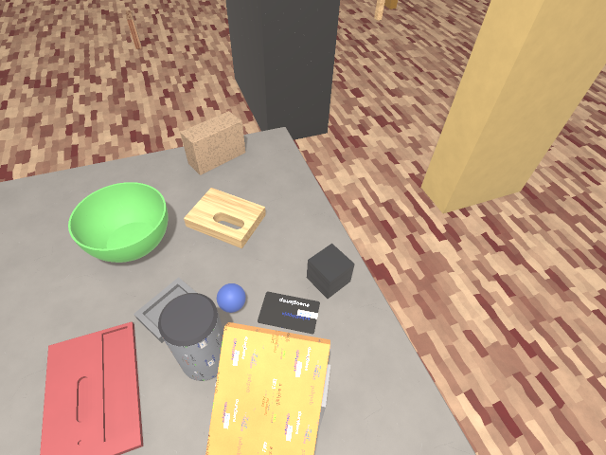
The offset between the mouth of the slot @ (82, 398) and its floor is 0.5 cm.
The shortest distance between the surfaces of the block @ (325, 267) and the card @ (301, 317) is 1.3 cm.
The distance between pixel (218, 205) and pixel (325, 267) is 24.0 cm.
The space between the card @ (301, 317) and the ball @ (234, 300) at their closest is 2.7 cm.
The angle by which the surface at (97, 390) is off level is 0 degrees.
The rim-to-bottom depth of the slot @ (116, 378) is 0.5 cm.
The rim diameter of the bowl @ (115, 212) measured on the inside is 13.8 cm.
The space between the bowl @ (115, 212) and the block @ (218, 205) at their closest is 2.9 cm.
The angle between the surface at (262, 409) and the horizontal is 40 degrees.
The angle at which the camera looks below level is 50 degrees.
